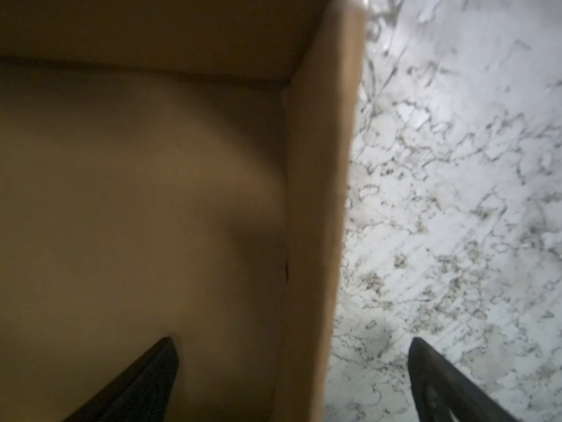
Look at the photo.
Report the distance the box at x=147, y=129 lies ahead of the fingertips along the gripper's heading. about 1.5 cm
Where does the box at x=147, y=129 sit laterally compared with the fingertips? left: 4.4 cm
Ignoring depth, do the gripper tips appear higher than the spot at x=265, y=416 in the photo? yes
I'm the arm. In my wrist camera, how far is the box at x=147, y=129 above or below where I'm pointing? up: 7.7 cm
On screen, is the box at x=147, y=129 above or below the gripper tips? above
